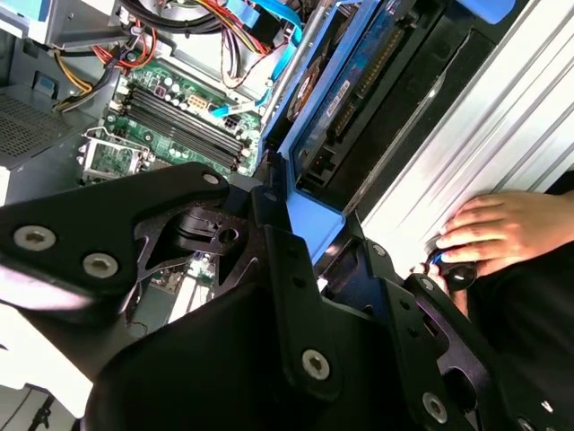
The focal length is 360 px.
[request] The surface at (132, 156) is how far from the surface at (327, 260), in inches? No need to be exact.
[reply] 14 in
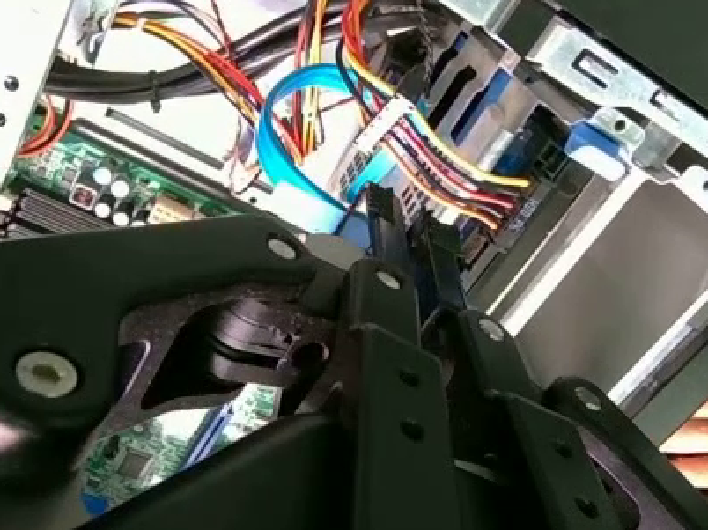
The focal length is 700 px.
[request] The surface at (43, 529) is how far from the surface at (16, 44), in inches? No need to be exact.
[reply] 5 in
